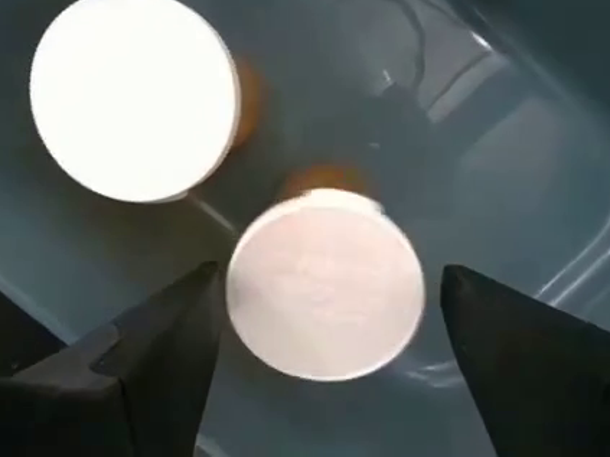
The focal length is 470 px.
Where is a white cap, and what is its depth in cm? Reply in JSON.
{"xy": [133, 81], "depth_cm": 10.0}
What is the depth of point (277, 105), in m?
0.163
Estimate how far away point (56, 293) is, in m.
0.108
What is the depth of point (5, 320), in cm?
18.9
